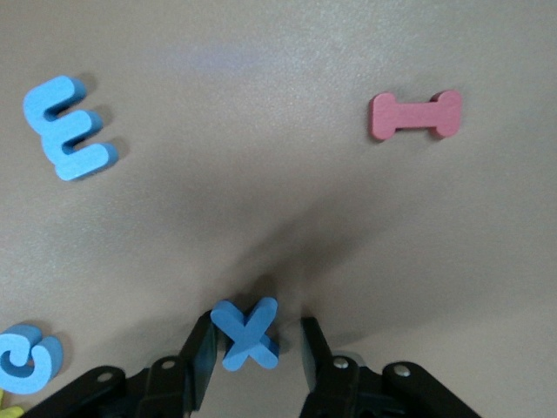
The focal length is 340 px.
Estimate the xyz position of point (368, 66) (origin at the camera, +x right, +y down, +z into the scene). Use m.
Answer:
(0.033, -0.055, 0.127)

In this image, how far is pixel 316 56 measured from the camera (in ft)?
0.42

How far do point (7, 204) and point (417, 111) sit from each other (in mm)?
175

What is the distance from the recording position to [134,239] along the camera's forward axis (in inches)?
5.80

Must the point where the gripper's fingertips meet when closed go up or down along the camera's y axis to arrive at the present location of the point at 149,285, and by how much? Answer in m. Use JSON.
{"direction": "up", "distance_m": 0.026}

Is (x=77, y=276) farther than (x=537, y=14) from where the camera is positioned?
Yes

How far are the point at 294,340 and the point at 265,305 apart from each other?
25mm

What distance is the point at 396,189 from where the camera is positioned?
0.452 ft

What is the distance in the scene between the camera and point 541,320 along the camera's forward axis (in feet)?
0.49

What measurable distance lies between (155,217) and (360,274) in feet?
0.30

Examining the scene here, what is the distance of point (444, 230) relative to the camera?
14.1cm

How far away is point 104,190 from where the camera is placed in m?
0.14

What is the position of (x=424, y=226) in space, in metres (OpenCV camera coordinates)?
(0.060, 0.007, 0.141)

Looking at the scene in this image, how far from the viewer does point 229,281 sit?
0.493ft

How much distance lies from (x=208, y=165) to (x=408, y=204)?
8.4 cm

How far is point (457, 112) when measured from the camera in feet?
0.41

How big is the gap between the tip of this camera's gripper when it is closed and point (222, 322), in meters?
0.02

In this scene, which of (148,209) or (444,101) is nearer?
(444,101)

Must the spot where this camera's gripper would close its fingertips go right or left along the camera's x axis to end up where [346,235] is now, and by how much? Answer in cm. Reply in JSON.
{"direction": "right", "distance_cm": 3.9}

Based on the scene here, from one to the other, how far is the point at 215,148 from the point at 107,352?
0.11m

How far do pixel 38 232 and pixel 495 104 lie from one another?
198mm

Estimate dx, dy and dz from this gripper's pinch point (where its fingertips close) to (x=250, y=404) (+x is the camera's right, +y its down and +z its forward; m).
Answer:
(-0.004, 0.036, 0.001)

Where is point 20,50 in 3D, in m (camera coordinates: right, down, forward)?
(-0.102, -0.062, 0.131)

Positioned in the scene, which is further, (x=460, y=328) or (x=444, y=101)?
(x=460, y=328)

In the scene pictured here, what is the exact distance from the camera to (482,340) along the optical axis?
0.497ft
